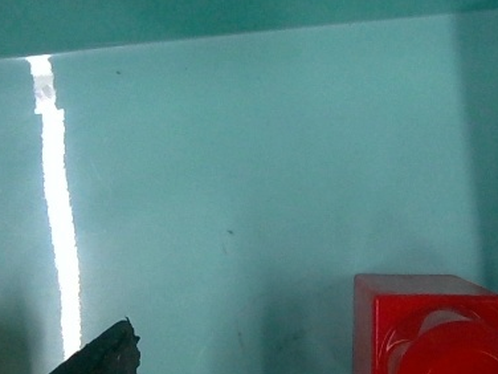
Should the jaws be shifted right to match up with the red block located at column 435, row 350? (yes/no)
Yes

